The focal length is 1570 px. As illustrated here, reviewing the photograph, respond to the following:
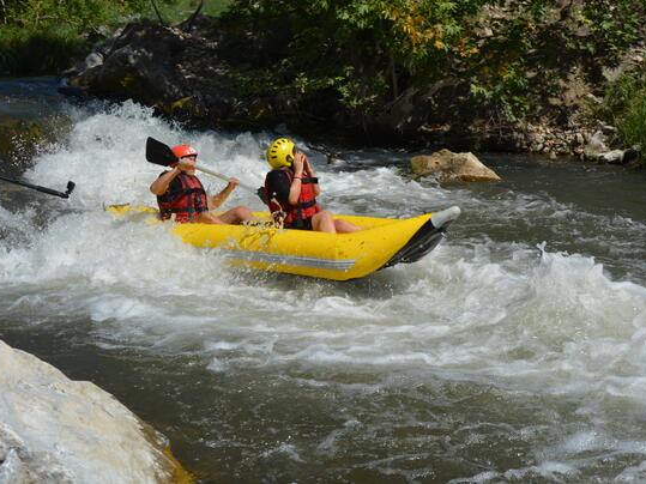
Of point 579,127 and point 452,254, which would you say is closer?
point 452,254

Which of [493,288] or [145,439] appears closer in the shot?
[145,439]

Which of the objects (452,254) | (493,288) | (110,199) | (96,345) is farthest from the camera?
(110,199)

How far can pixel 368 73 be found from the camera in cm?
2204

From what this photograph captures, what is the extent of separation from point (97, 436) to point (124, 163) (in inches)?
546

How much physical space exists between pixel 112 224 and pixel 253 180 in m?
6.30

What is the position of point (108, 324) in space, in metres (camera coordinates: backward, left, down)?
(-9.58, 1.30, 0.50)

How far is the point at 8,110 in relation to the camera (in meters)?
21.5

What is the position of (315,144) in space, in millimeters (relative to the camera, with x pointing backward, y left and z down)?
(-22348, 102, -1387)

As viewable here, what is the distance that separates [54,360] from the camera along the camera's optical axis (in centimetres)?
834

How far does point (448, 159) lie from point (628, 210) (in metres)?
3.68

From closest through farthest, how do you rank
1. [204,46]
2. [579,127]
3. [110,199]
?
[110,199] → [579,127] → [204,46]

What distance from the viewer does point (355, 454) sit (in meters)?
6.32

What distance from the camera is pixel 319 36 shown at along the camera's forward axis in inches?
793

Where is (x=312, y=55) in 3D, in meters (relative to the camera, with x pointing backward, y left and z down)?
(-21.00, 0.14, -2.49)

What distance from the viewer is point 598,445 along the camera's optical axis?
6.41 metres

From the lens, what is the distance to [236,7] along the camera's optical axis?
23.0 m

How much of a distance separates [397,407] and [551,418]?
724 mm

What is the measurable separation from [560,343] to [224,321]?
7.17 ft

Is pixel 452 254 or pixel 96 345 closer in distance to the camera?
pixel 96 345

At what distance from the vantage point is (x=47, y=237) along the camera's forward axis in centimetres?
1294

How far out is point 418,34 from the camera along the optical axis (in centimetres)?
1866

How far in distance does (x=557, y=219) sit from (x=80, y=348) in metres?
6.81
